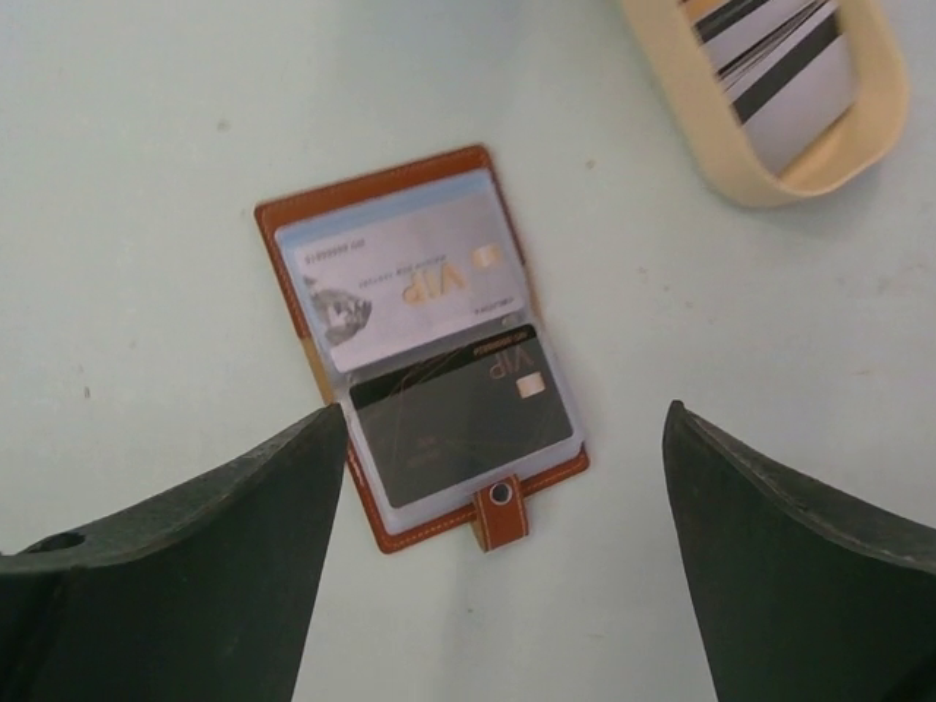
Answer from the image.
the silver VIP card at pixel [401, 262] tip-to-tip length ... 94 mm
the black VIP card at pixel [458, 413] tip-to-tip length ... 85 mm
grip width for the silver VIP card at pixel [401, 262] ... 63 mm
